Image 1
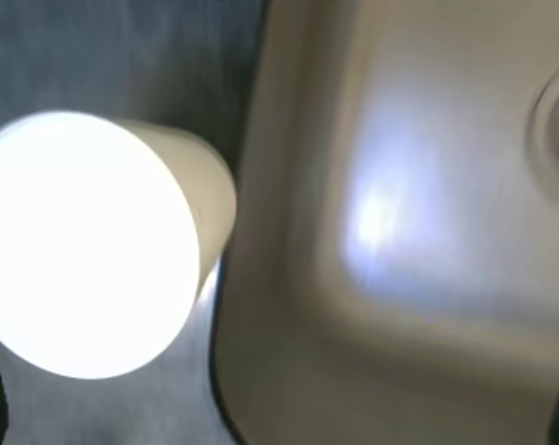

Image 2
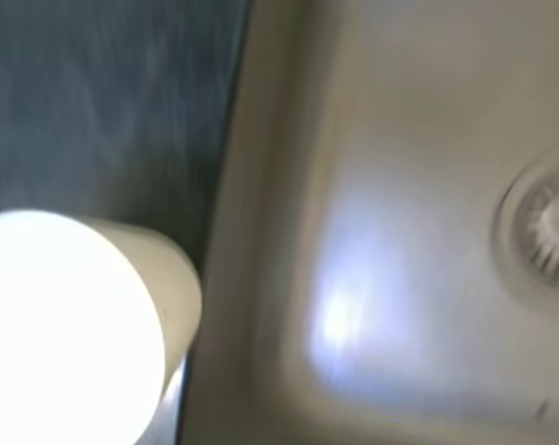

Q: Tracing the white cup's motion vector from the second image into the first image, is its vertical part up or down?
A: up
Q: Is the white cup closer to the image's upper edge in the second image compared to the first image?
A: no
